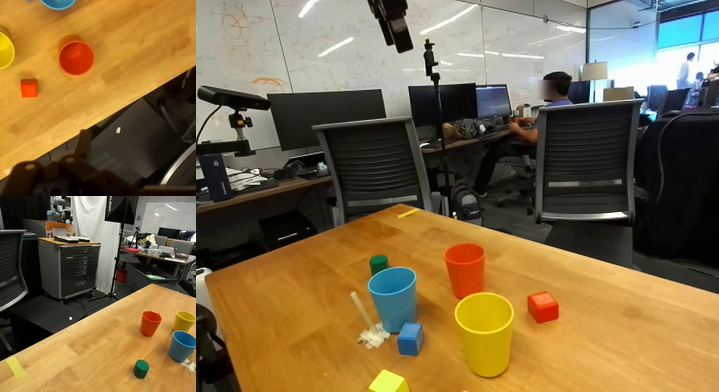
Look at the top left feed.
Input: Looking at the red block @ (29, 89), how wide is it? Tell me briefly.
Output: The red block @ (29, 89) is approximately 3.8 centimetres in width.
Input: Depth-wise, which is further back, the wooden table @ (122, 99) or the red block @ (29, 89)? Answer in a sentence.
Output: From the camera's viewpoint, the farther of the wooden table @ (122, 99) and the red block @ (29, 89) is the wooden table.
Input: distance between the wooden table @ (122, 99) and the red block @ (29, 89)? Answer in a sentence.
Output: Measured in 3D, the distance from the wooden table @ (122, 99) to the red block @ (29, 89) is 26.8 centimetres.
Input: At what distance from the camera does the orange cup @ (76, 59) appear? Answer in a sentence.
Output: Measured from the camera, the orange cup @ (76, 59) is 54.7 centimetres away.
